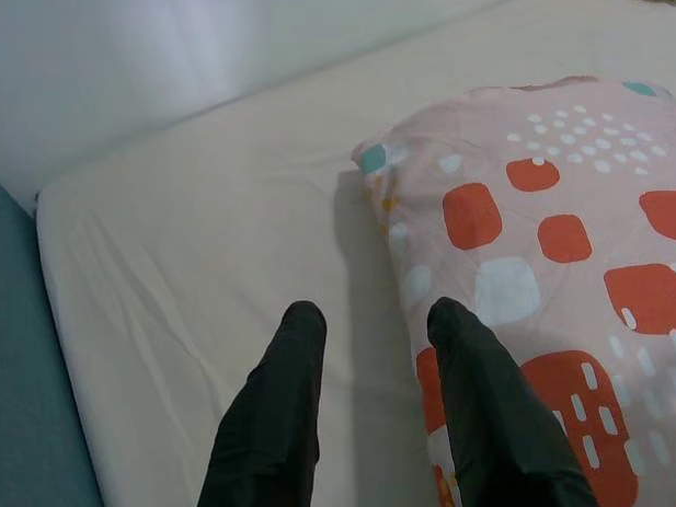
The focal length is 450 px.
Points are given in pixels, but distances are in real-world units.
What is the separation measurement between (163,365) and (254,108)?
0.448m

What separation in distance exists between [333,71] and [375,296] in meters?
0.483

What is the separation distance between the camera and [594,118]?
1.335 feet

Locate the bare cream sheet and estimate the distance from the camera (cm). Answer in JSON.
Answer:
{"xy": [198, 254], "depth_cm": 54.2}

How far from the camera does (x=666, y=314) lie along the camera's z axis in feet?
0.883

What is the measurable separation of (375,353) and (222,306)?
6.90 inches

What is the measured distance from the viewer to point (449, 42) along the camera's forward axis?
2.649ft

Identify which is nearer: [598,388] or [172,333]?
[598,388]

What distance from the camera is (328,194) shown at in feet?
1.894

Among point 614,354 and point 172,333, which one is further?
point 172,333

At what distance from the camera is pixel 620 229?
315mm

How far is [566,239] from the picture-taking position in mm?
316

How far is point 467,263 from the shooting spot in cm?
33.2

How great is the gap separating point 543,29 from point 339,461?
804mm

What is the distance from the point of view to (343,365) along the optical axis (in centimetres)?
42.6

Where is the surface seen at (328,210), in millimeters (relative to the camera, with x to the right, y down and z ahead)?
(-12, -52, 558)

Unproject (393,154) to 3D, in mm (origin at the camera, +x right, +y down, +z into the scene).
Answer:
(58, -102, 472)

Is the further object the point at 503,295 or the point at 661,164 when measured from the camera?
the point at 661,164
